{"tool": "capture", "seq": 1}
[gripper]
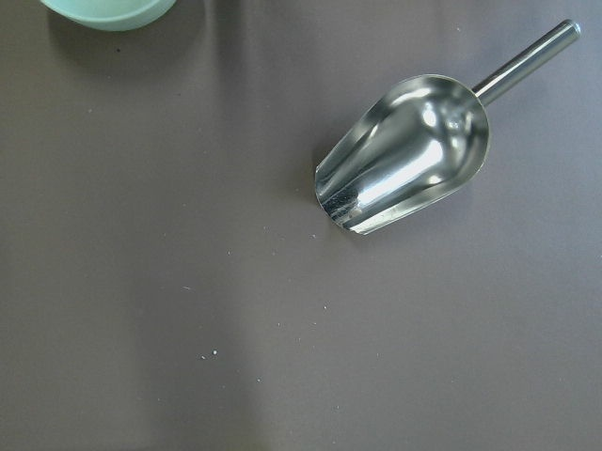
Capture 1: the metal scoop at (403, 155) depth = 363 millimeters
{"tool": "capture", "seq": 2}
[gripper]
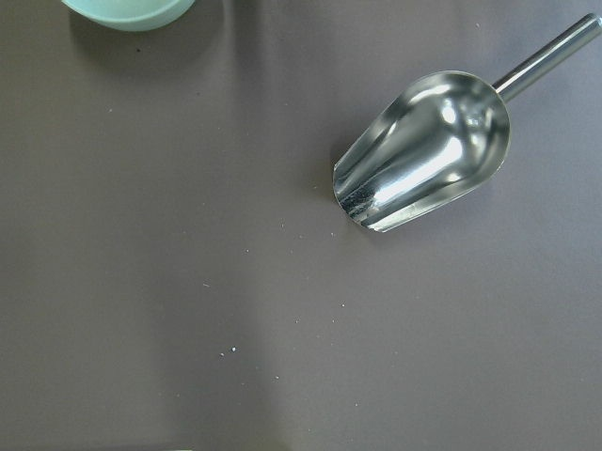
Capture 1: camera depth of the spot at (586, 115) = 394 millimeters
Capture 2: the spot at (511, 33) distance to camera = 387 millimeters
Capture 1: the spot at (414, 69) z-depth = 389 millimeters
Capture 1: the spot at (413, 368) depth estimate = 383 millimeters
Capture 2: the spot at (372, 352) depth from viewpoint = 380 millimeters
